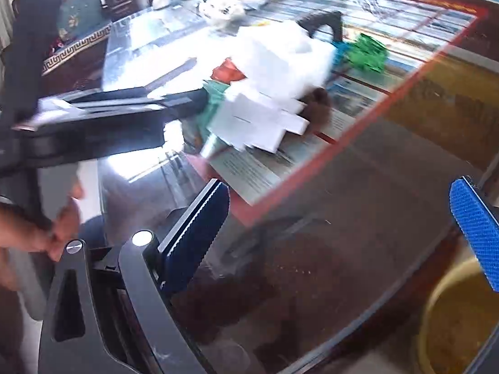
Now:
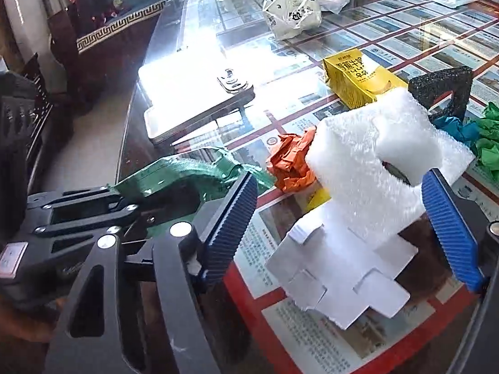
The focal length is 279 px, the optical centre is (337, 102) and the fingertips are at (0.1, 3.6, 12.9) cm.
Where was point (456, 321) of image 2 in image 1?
[344, 149]
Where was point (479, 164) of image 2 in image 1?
[350, 64]
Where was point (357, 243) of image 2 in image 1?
[267, 99]
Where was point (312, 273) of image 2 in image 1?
[240, 117]
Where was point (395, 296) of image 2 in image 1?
[299, 121]
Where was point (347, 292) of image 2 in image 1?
[266, 120]
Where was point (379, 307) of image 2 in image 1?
[289, 128]
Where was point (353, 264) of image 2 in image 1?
[268, 106]
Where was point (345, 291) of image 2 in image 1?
[264, 119]
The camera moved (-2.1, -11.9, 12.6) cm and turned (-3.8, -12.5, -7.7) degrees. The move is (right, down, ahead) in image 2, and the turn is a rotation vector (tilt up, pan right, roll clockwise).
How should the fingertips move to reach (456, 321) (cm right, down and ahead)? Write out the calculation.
In image 1: (344, 149)
Lens distortion: too large to triangulate
Depth ~ 13.4 cm
Right of the camera ~ 8.1 cm
Down from the camera ~ 15.1 cm
From the fingertips = (right, down, depth) - fingertips = (8.1, 15.1, 13.4) - (0.1, 3.6, 12.9) = (8.0, 11.5, 0.5) cm
Between the fingers? no
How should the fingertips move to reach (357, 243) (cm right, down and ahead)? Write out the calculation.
In image 1: (267, 99)
Lens distortion: too large to triangulate
Depth ~ 16.8 cm
Right of the camera ~ 1.3 cm
Down from the camera ~ 9.4 cm
From the fingertips = (right, down, depth) - fingertips = (1.3, 9.4, 16.8) - (0.1, 3.6, 12.9) = (1.2, 5.8, 3.9) cm
Between the fingers? no
